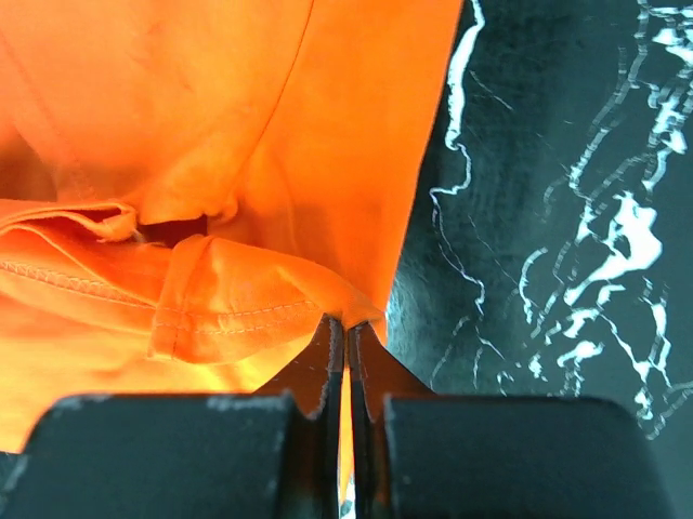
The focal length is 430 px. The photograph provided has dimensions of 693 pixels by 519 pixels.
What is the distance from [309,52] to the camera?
162 millimetres

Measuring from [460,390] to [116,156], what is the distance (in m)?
0.207

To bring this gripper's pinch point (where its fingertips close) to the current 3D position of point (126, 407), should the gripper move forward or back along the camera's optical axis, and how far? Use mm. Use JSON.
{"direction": "back", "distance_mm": 115}

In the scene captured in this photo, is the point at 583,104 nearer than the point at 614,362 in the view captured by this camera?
Yes

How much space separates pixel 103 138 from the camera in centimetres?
17.9

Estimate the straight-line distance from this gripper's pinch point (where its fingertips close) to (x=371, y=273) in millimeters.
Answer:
51

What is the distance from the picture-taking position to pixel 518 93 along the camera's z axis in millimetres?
176

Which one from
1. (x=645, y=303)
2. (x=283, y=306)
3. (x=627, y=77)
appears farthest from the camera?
(x=645, y=303)

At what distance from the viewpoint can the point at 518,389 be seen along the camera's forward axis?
233 mm

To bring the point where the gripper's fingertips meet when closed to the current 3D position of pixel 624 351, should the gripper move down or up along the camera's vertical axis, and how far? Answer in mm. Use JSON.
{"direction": "down", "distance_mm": 27}

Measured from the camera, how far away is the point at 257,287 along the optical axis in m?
0.151

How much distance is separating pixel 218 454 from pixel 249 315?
123 millimetres

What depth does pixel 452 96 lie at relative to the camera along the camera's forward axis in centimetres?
17.8

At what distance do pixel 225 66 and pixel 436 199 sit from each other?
0.105m

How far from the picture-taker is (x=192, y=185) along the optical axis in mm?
175

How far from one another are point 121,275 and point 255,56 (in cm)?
9.9

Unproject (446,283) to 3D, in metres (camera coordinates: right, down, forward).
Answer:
(0.048, 0.010, 0.211)

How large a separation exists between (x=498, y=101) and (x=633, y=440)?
172mm

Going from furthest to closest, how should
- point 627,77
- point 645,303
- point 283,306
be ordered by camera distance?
point 645,303
point 627,77
point 283,306

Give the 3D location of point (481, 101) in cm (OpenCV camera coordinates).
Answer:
(5.5, -6.9, 17.8)

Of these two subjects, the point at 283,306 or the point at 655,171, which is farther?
the point at 655,171

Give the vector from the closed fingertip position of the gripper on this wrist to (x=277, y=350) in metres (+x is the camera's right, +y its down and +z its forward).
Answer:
(-0.026, 0.014, 0.013)

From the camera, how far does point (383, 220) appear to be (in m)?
0.189

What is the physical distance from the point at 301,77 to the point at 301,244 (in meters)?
0.069

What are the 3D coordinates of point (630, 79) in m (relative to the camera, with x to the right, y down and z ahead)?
(0.115, -0.076, 0.173)

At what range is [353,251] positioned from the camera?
0.193 meters

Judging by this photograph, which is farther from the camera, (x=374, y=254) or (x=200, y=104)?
(x=374, y=254)
